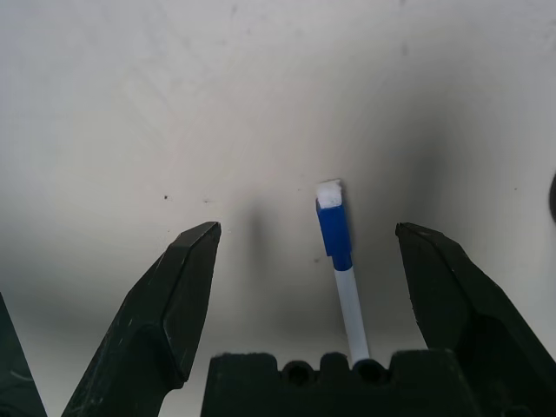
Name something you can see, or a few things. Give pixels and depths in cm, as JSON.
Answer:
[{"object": "blue-capped pen", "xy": [338, 261], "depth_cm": 16.0}]

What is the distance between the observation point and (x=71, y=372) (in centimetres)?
21.4

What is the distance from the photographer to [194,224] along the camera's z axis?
162 millimetres

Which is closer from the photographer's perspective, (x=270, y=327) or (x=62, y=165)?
(x=62, y=165)

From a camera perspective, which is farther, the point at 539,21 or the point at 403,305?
the point at 403,305

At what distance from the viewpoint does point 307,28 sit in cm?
12.4

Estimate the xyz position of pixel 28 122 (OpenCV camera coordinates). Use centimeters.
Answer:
(-10.8, -3.7, 14.7)

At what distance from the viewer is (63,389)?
8.79 inches

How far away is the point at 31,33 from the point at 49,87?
2.0 cm

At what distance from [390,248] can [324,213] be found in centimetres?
3.8

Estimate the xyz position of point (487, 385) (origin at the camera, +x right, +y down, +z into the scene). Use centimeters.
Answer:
(4.6, 3.9, 7.4)

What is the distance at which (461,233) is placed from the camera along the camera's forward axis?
15.2 cm

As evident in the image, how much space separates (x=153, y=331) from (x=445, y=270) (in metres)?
0.07

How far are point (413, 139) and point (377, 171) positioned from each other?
1.9 centimetres

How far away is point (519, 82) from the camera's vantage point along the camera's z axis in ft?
0.41

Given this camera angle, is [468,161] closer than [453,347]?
No

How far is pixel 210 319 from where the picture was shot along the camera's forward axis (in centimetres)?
18.6

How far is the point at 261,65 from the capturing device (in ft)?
0.43
